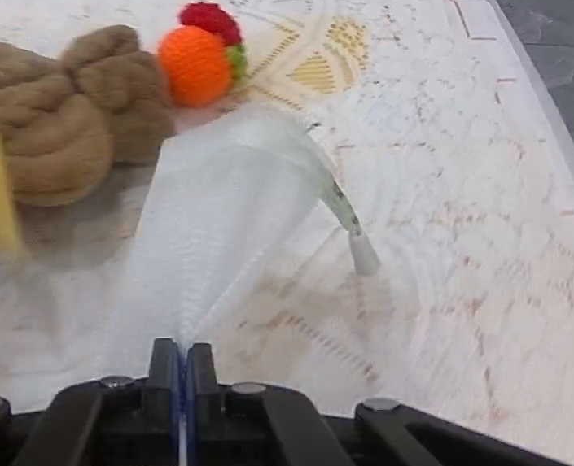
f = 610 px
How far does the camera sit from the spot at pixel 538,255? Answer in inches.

10.3 in or so.

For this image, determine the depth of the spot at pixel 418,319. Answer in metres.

Depth: 0.246 m.

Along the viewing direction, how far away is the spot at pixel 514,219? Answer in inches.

About 10.8 in.

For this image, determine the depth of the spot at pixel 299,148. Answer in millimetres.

178 mm, roughly.

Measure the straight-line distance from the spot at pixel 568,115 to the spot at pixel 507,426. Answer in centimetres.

roughly 81.6 cm

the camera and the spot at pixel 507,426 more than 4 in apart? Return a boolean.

True

